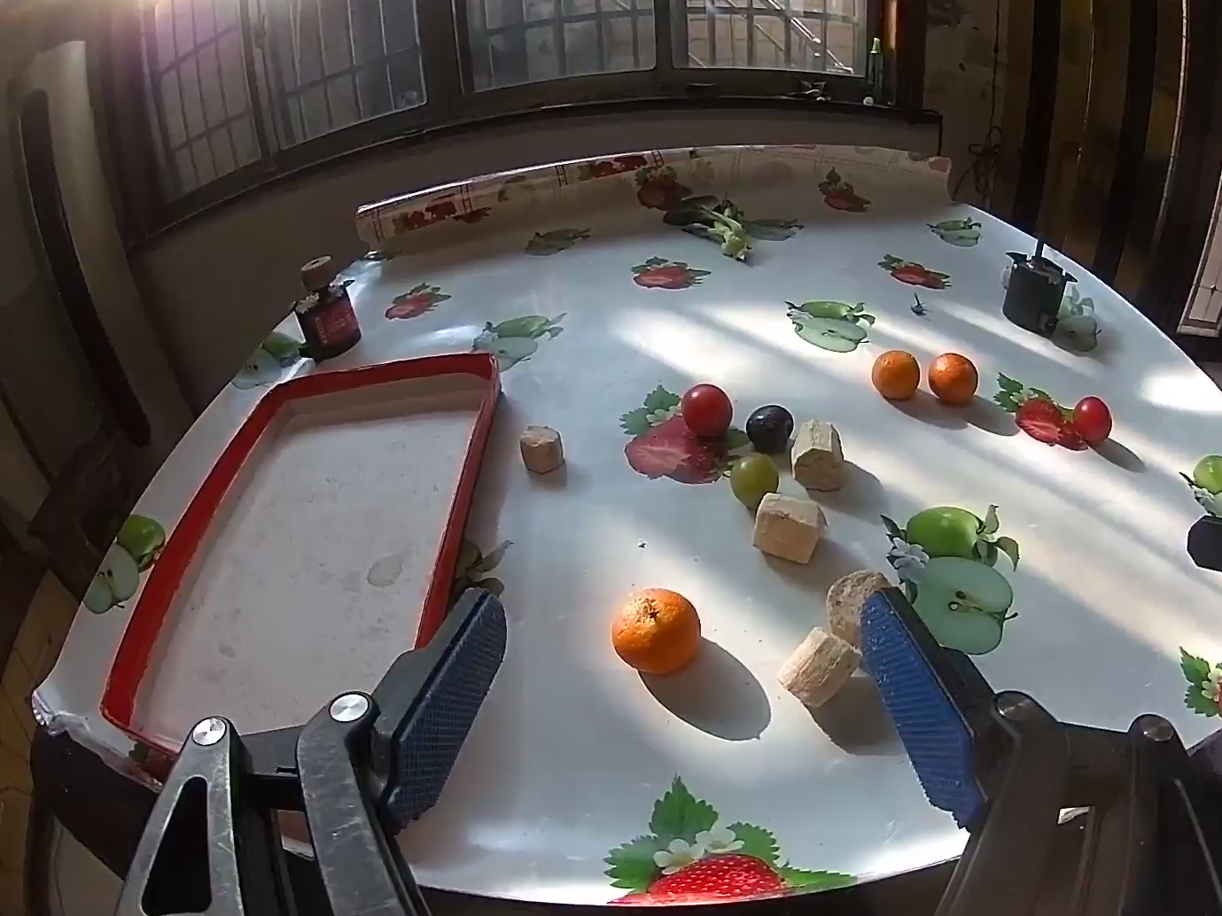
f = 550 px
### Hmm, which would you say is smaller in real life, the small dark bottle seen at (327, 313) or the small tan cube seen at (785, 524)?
small tan cube

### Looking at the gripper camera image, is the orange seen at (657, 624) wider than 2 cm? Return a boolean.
true

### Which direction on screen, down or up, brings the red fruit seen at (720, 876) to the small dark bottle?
up

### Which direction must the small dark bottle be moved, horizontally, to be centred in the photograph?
right

